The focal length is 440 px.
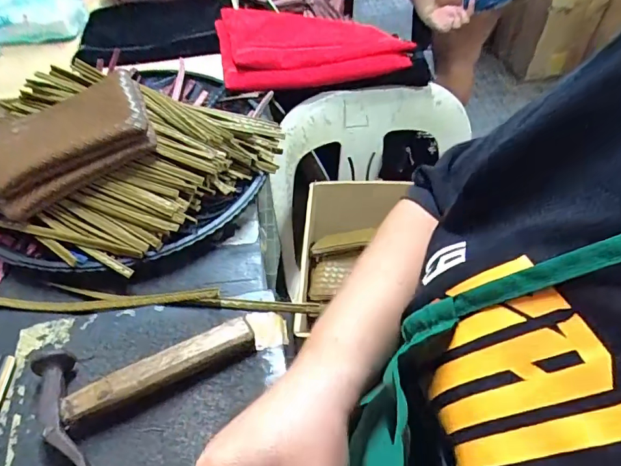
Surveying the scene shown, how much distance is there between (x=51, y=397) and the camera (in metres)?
0.37

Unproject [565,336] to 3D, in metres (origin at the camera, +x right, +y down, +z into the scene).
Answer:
(0.099, 0.040, 0.181)

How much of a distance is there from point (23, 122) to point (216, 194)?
0.820ft

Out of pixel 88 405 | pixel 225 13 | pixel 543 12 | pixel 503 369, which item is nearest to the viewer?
pixel 503 369

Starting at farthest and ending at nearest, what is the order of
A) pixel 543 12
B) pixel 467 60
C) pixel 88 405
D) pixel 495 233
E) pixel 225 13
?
pixel 543 12 > pixel 467 60 > pixel 225 13 > pixel 88 405 > pixel 495 233

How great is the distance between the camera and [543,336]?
185 mm

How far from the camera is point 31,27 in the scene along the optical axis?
0.86m

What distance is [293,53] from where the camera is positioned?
30.58 inches

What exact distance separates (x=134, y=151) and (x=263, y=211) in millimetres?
1013

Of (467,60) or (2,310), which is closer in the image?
(2,310)

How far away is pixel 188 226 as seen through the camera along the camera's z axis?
0.54 m

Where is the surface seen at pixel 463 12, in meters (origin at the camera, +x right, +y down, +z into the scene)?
(0.415, -0.603, 1.240)

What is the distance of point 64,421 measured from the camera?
0.36 m

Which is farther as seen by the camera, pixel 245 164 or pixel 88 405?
pixel 245 164

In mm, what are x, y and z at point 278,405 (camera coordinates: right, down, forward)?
(-16, 83, 211)

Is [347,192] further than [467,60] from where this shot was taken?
No

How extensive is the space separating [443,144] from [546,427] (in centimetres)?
87.7

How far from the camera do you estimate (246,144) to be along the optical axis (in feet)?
1.96

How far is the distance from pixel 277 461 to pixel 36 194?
1.535ft

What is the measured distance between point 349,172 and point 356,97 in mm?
158

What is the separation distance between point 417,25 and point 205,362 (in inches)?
43.34

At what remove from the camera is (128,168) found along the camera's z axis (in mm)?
543

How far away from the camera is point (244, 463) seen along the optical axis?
0.18 meters
